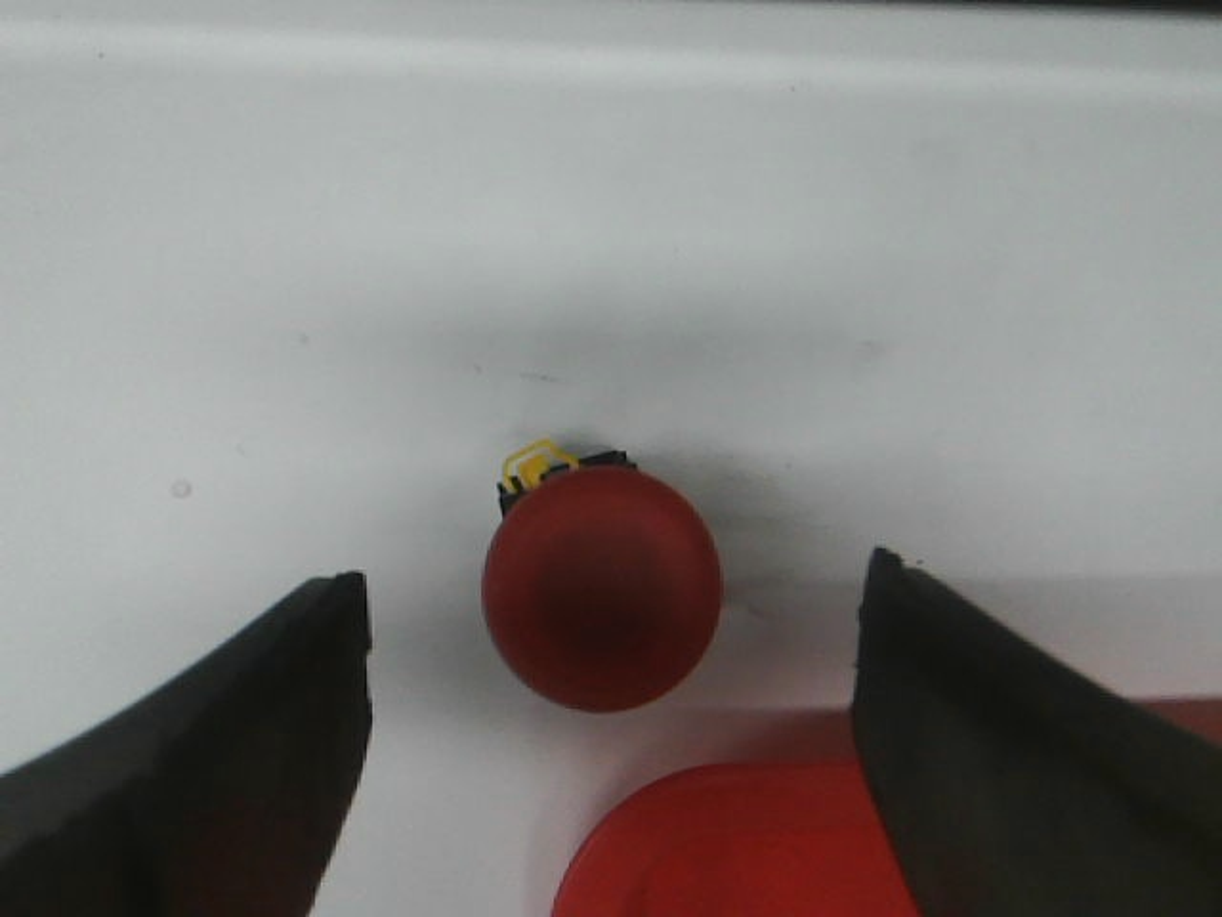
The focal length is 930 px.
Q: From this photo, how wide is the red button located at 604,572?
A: Approximately 3.8 cm.
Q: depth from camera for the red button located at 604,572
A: Maybe 15.0 cm.
